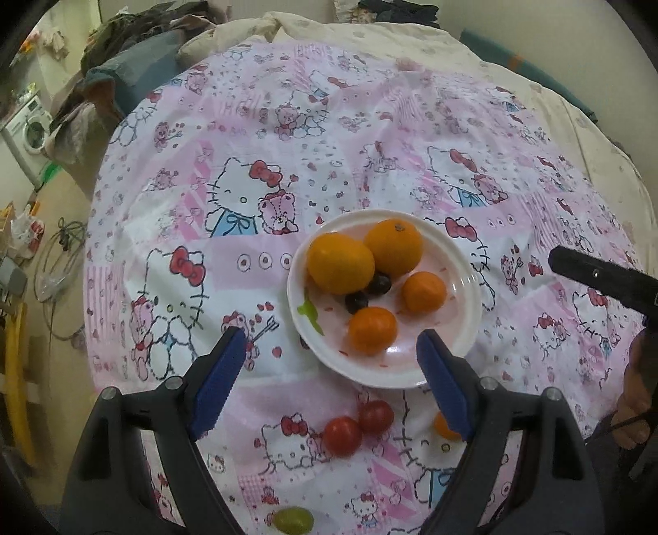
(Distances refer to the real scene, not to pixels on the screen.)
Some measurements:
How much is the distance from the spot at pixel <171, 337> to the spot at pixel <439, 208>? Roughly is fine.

approx. 0.35m

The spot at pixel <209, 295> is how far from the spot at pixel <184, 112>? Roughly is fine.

approx. 0.33m

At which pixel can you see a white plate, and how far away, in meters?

<464, 263>, 0.26m

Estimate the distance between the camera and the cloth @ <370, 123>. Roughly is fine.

approx. 0.38m

